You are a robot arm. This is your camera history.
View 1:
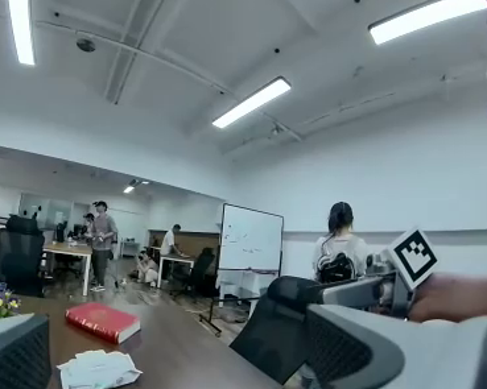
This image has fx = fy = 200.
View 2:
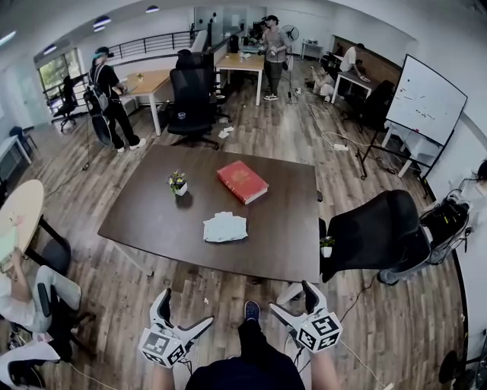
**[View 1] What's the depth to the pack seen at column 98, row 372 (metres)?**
From the look of it, the pack seen at column 98, row 372 is 0.28 meters from the camera.

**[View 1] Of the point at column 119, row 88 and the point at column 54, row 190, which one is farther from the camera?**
Of the point at column 54, row 190 and the point at column 119, row 88, the one with the larger depth is the point at column 54, row 190.

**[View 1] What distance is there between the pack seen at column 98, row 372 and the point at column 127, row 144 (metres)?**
In the real scene, the pack seen at column 98, row 372 and the point at column 127, row 144 are separated by 3.44 meters, point to point.

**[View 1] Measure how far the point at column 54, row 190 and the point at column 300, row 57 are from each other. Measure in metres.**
The Euclidean distance from the point at column 54, row 190 to the point at column 300, row 57 measures 6.28 meters.

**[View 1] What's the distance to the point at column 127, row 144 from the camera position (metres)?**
Relative to the camera, the point at column 127, row 144 sits at a depth of 3.01 meters.

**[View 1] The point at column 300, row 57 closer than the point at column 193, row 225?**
yes

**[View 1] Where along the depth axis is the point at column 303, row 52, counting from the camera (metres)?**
The image puts the point at column 303, row 52 at a depth of 2.19 meters.

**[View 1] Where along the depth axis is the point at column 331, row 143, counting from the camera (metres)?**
The distance from the camera to the point at column 331, row 143 is 3.19 meters.

